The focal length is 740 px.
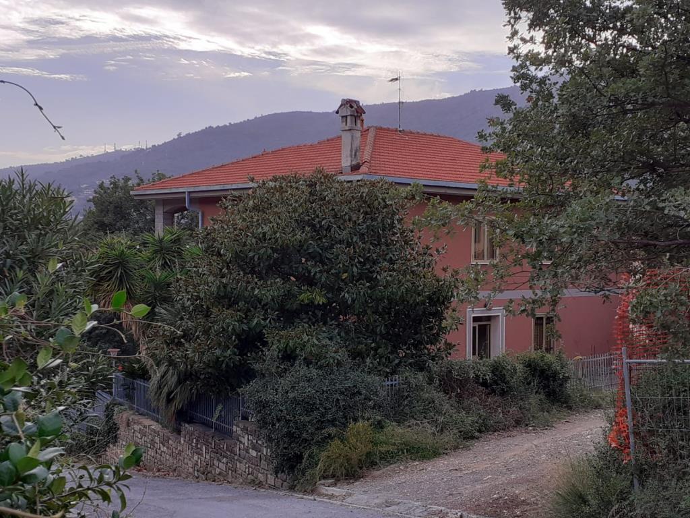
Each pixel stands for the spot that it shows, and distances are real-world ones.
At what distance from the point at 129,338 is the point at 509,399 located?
1488cm

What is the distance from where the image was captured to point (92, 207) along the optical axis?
40.4 m

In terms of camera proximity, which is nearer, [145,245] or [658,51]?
[658,51]

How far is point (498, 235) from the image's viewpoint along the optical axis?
356 inches

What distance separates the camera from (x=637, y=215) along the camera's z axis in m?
7.34

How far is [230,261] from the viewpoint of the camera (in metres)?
14.2

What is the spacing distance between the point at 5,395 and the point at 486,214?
807 cm

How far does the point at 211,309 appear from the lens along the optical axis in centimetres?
1408

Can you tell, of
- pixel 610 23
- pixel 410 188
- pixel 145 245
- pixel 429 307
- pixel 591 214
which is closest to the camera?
pixel 591 214

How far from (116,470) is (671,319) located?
17.7ft

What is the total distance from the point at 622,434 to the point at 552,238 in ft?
8.05

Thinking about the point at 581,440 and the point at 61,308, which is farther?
the point at 581,440

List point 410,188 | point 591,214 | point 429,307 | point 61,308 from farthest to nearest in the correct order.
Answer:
point 429,307, point 410,188, point 591,214, point 61,308

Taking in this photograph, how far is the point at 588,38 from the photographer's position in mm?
8391

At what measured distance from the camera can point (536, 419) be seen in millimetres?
15141

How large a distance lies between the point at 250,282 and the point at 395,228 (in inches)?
123

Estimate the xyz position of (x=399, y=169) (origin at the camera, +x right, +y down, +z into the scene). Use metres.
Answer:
(1.61, -2.62, 21.77)

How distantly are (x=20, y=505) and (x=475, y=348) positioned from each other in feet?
69.6

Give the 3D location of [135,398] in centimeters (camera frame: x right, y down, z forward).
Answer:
(-579, 387, 2055)

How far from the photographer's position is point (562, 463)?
10.0 metres

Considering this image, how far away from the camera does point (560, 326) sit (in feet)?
83.6

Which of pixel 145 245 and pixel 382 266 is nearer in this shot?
pixel 382 266

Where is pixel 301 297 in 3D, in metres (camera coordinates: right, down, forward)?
(-0.80, 0.71, 13.68)
